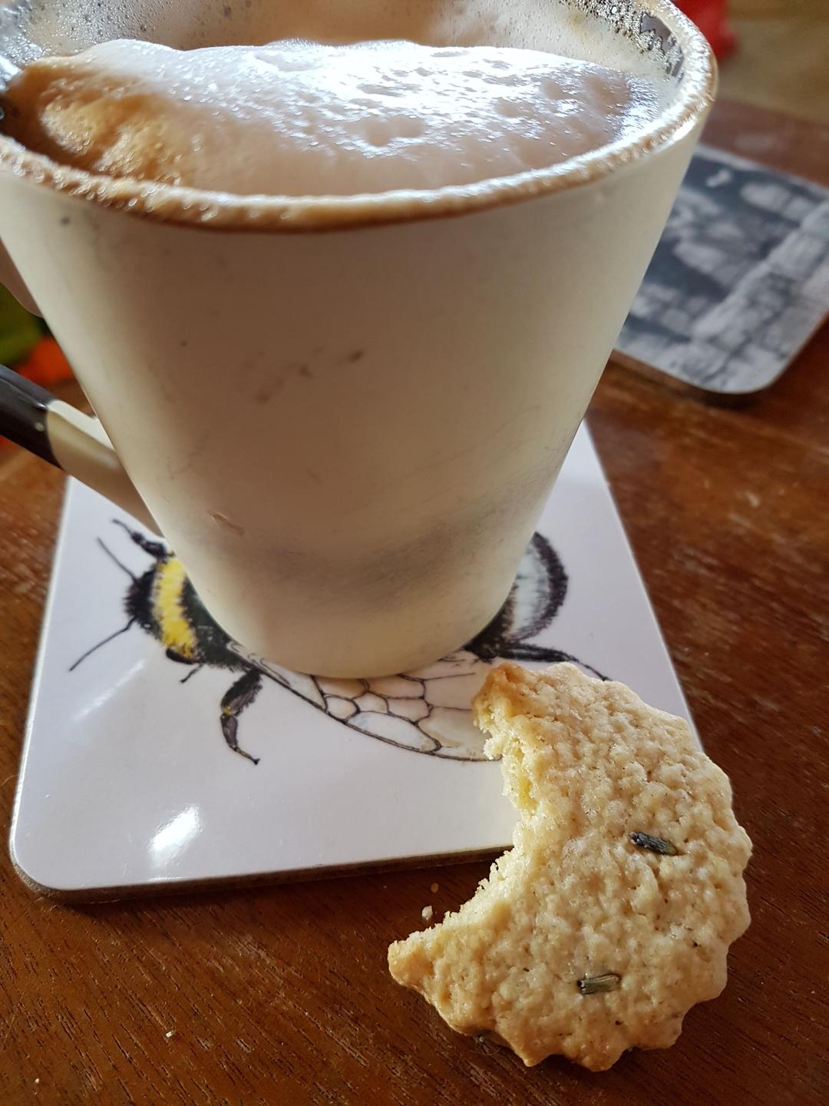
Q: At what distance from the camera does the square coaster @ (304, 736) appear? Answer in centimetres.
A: Approximately 19.0 cm.
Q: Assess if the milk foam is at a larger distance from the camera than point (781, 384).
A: No.
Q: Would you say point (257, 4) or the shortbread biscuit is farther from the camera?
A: Point (257, 4).
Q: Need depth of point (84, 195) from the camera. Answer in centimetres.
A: Approximately 13.4 cm.
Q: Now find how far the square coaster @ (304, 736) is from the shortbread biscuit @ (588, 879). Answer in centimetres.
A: Approximately 5.1 cm.
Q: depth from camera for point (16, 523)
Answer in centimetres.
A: Approximately 22.6 cm.
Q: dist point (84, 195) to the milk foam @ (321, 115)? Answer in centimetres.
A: Approximately 3.0 cm.
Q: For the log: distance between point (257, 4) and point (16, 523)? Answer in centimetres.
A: Approximately 9.9 cm.
